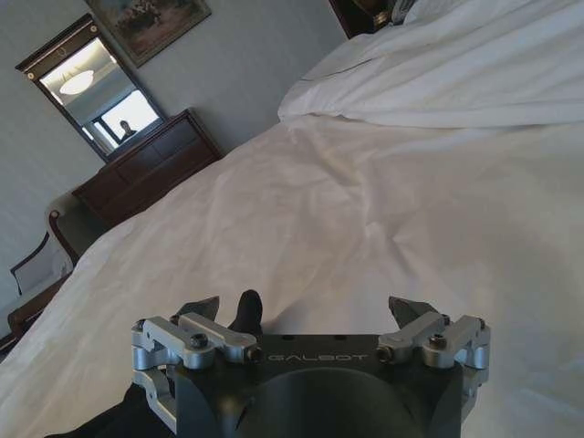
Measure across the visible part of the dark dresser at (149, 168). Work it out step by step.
True span ≈ 114.7 cm
Edges: (90, 209), (204, 132)
Apparent span = √((204 − 90)² + (209 − 132)²) = 138 px
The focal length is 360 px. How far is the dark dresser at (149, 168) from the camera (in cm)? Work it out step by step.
Depth = focal length × true span ÷ apparent span = 360 × 114.7 ÷ 138 = 299.2 cm
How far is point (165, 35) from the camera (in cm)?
303.8
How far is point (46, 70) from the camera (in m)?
2.939
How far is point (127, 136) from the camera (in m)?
3.231
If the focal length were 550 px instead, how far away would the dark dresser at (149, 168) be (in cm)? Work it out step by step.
Depth = focal length × true span ÷ apparent span = 550 × 114.7 ÷ 138 = 457.1 cm
